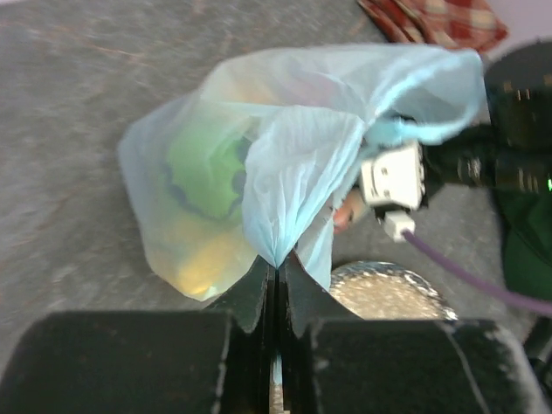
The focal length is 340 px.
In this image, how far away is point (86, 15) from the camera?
0.387m

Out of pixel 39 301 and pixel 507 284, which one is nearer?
pixel 39 301

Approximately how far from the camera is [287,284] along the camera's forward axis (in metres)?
0.100

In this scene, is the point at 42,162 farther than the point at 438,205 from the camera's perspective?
No

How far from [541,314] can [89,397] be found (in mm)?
670

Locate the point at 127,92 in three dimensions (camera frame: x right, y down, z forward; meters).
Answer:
(-0.165, -0.128, 0.381)

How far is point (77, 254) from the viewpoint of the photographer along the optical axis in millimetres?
324

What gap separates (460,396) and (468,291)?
21.03 inches

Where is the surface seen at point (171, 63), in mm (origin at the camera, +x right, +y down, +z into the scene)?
(-124, -172, 409)

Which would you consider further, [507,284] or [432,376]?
[507,284]

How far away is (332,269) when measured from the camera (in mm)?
414

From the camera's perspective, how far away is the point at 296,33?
49.1cm

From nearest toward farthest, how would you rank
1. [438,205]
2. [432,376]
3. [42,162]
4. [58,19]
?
[432,376], [42,162], [58,19], [438,205]

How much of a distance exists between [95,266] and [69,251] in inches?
1.09

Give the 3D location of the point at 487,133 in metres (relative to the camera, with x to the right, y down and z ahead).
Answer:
(0.181, -0.063, 0.287)

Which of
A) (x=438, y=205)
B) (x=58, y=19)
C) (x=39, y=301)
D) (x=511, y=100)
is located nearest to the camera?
(x=511, y=100)

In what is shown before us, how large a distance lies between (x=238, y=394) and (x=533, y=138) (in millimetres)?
284

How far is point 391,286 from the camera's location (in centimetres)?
42.5

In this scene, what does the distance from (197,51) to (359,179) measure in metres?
0.279

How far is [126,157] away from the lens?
1.146 ft

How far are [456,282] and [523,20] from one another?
0.508 m

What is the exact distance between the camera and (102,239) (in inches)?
13.19

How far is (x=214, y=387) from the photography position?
0.032 meters
